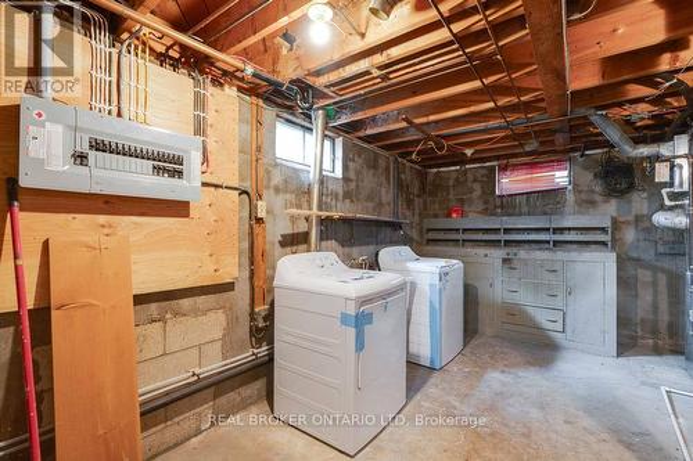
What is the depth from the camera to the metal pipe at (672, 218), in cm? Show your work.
Edges: (650, 219), (688, 219)
True size across the line of sight ≈ 36.6 cm
Size in the image = 688 − 650 = 38 px
Focal length ≈ 330 px
Depth = focal length × true size / size in the image = 330 × 36.6 / 38 = 317.8 cm
